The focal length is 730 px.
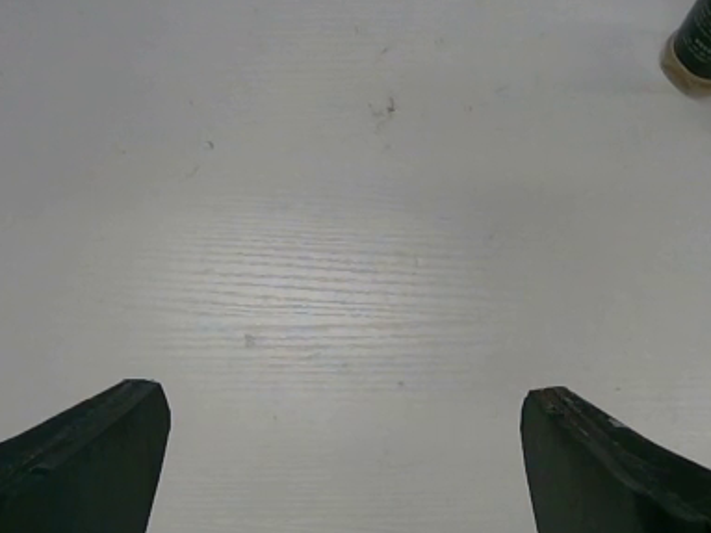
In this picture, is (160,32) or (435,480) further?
(160,32)

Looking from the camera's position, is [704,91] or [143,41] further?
[143,41]

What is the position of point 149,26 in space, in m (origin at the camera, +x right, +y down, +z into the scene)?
(-0.111, -0.129, 0.403)

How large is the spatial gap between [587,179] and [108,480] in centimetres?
30.7

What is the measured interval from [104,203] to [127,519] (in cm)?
27.3

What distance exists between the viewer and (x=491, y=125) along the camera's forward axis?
14.88 inches

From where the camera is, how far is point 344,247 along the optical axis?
0.360 m

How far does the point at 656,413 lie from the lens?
32.9cm

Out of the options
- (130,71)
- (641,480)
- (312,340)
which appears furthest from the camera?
(130,71)

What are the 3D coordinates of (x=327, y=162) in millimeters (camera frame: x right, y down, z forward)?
(-14, -52, 374)

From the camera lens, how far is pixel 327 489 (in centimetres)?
32.3

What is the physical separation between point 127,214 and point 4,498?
301mm

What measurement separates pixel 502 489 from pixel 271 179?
18.8 centimetres

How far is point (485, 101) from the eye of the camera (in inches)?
15.06

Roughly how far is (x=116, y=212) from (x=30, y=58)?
0.345ft

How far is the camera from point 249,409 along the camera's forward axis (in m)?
0.336

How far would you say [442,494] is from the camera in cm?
32.1

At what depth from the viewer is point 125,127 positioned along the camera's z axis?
0.384 meters

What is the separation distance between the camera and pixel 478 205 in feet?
1.196

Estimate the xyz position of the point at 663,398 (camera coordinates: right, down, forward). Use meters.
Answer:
(0.144, 0.062, 0.331)

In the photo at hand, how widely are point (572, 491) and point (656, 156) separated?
295 mm

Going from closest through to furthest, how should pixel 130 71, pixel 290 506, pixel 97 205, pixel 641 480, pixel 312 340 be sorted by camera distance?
pixel 641 480
pixel 290 506
pixel 312 340
pixel 97 205
pixel 130 71

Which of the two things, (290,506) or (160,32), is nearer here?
(290,506)
